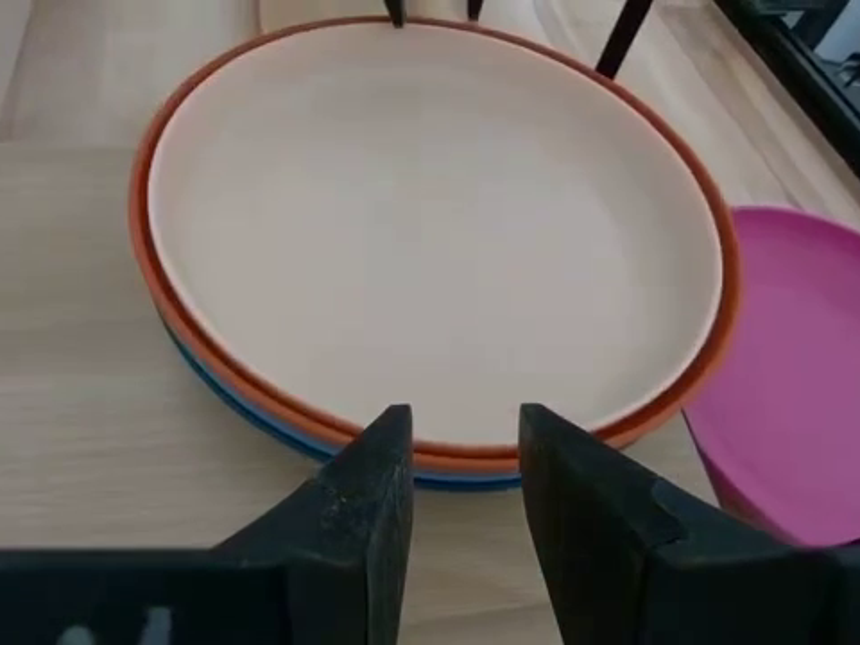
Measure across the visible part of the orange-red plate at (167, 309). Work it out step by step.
Physical size ≈ 18.5 cm
Edge pixels: (139, 167), (731, 333)
Apparent size = √((731 - 139)² + (333 - 167)²) = 615 px
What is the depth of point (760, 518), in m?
0.219
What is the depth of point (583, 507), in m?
0.076
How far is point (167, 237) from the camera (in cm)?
16.7
